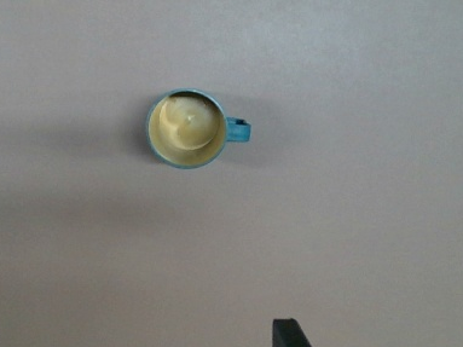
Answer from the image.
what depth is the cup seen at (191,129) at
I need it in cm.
Somewhere near 56.3 cm.
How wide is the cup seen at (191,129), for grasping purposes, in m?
About 0.094 m.
